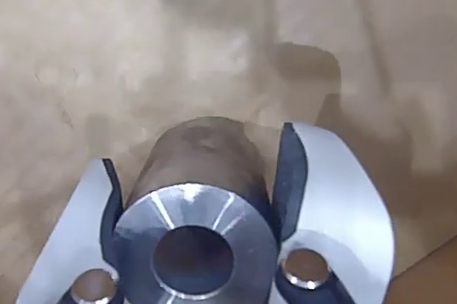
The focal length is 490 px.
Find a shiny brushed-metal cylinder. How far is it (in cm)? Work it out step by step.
Position in the image: (194, 229)
Endpoints: (116, 240), (271, 211)
Span in the image = √((271 − 116)² + (240 − 211)²) = 158 px
Real span ≈ 3.3 cm
Distance from the camera = focal length × real span / span in the image = 490 × 3.3 / 158 = 10.2 cm
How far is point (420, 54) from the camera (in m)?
0.141
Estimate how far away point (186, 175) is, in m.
0.104
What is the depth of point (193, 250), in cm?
10.8
